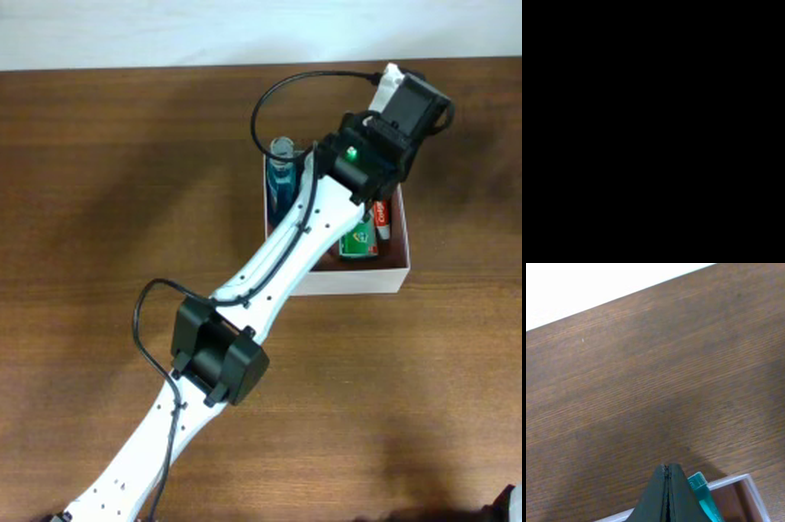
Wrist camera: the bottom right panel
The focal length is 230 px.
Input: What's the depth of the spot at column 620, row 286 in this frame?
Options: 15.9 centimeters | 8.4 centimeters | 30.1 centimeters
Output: 30.1 centimeters
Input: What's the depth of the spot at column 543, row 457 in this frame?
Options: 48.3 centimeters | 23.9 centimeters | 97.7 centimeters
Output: 23.9 centimeters
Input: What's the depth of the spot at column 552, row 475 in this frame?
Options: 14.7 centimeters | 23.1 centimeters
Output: 23.1 centimeters
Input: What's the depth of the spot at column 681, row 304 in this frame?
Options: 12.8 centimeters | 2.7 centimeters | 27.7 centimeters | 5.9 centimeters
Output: 27.7 centimeters
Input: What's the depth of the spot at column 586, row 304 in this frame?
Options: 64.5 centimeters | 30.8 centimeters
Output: 30.8 centimeters
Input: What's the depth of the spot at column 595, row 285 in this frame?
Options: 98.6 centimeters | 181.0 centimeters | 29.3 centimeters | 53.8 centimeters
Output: 29.3 centimeters
